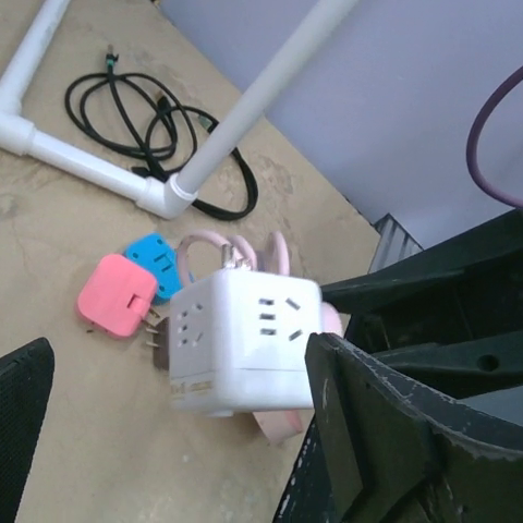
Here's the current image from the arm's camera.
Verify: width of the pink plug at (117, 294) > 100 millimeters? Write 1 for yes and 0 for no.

0

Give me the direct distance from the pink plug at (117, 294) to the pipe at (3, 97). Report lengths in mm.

211 millimeters

